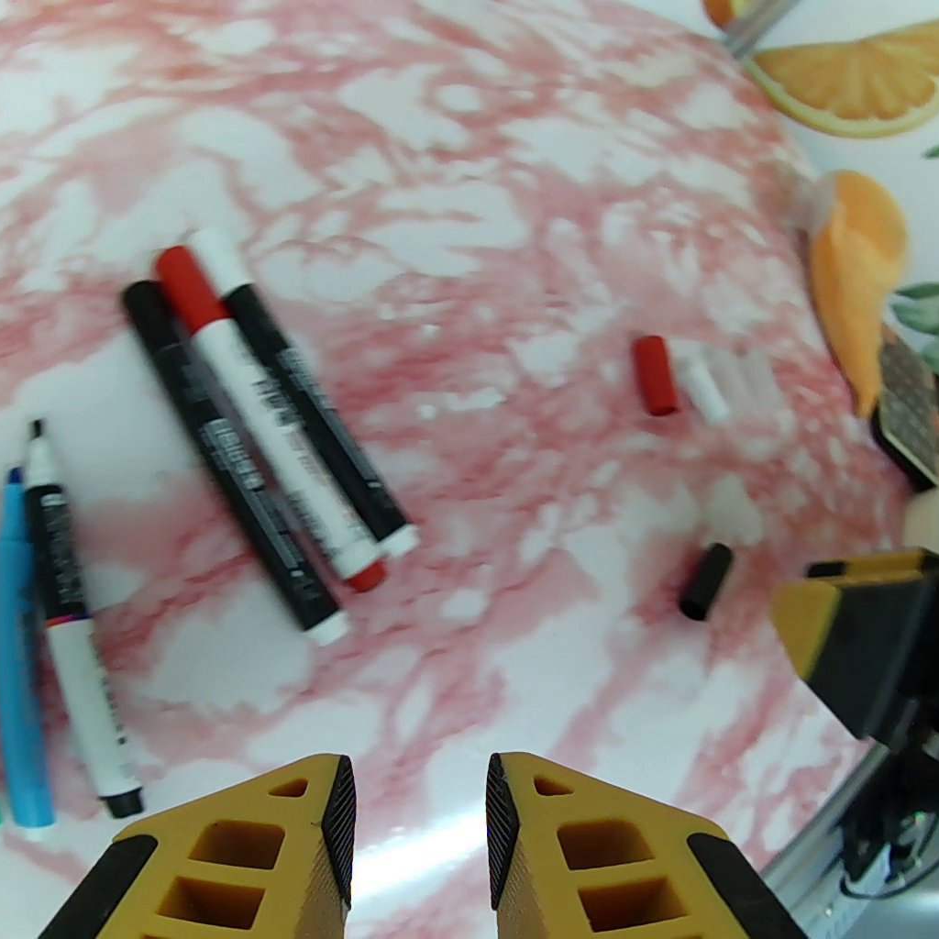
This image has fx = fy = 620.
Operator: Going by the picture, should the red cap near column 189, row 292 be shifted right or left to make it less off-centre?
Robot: right
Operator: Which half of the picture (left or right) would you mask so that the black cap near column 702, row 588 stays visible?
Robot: left
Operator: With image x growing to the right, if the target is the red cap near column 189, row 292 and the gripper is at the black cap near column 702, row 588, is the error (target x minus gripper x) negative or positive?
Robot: negative
